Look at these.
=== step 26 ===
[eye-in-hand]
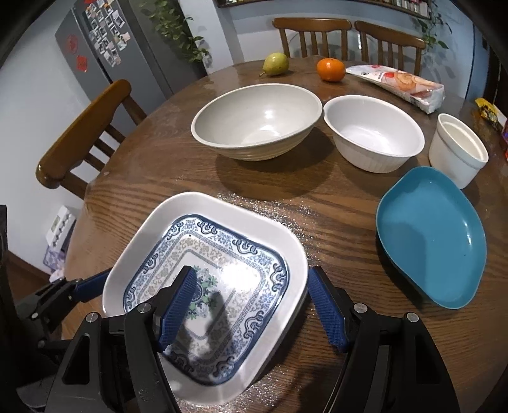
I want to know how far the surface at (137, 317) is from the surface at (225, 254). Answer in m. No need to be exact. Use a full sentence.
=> Measured in 3D, the distance from the surface at (137, 317) to the surface at (225, 254) is 0.10 m.
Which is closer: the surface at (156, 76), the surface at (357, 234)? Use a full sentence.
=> Comparing the surface at (156, 76) with the surface at (357, 234), the nearer to the camera is the surface at (357, 234).
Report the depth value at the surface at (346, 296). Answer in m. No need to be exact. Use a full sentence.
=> The surface at (346, 296) appears at a camera distance of 0.08 m.
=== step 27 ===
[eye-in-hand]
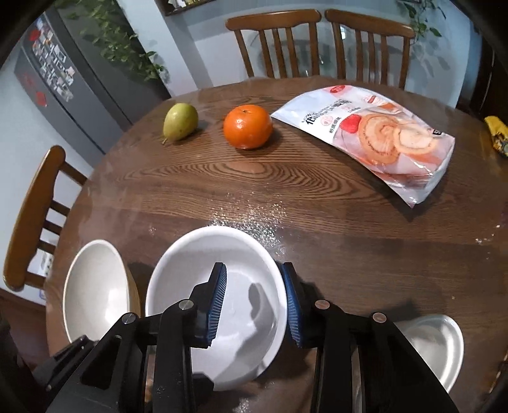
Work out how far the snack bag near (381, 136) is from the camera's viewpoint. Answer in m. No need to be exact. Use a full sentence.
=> From where the picture was taken, the snack bag near (381, 136) is about 0.14 m away.
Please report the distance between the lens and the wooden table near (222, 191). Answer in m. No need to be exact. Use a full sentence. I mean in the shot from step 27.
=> From the lens, the wooden table near (222, 191) is about 0.22 m away.
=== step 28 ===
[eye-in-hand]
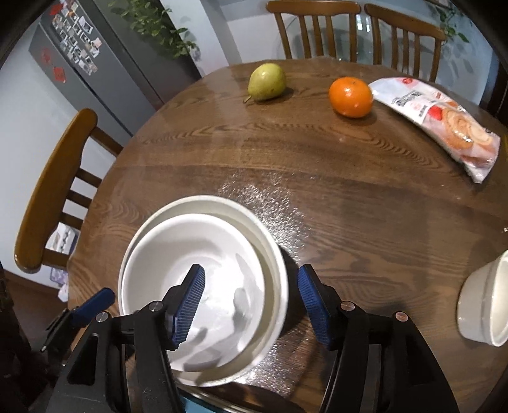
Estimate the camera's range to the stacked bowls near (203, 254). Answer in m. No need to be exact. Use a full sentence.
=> Measured from the camera, the stacked bowls near (203, 254) are 0.16 m away.
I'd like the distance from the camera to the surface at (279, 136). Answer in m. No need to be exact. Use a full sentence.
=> In camera coordinates, the surface at (279, 136) has a depth of 0.23 m.
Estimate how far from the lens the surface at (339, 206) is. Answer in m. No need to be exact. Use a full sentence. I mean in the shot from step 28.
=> The camera sees the surface at (339, 206) at a depth of 0.17 m.
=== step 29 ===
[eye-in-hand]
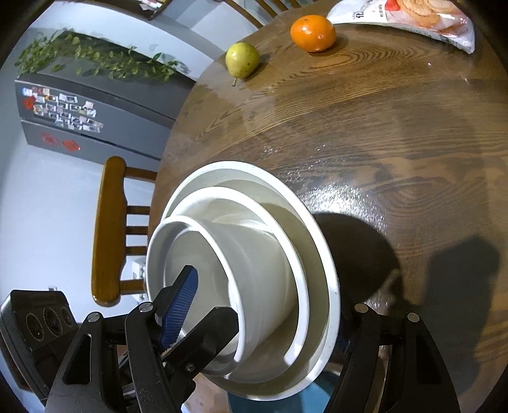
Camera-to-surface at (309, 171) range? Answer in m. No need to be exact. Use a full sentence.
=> The surface at (309, 171) appears at a camera distance of 0.17 m.
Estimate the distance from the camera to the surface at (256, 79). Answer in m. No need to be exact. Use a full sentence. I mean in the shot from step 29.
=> From where the picture was taken, the surface at (256, 79) is about 0.25 m away.
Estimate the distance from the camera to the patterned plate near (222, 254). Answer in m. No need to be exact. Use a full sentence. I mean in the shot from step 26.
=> The patterned plate near (222, 254) appears at a camera distance of 0.16 m.
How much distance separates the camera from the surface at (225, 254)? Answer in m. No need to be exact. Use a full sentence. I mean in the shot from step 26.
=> Seen from the camera, the surface at (225, 254) lies at a depth of 0.16 m.
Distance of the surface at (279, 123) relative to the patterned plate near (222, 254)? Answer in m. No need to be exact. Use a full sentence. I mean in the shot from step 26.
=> A string stretched from the patterned plate near (222, 254) to the surface at (279, 123) would measure 0.17 m.
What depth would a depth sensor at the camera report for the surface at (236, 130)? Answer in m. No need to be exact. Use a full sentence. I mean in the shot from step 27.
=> From where the picture was taken, the surface at (236, 130) is about 0.21 m away.
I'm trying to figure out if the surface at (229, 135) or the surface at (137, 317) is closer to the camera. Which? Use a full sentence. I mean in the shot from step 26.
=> The nearer to the camera, of the surface at (229, 135) and the surface at (137, 317), is the surface at (137, 317).
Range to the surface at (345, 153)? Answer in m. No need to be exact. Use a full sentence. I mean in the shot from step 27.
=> The distance from the camera to the surface at (345, 153) comes out to 0.19 m.
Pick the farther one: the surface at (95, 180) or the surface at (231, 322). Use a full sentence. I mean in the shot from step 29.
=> Given the surface at (95, 180) and the surface at (231, 322), the farther one from the lens is the surface at (95, 180).
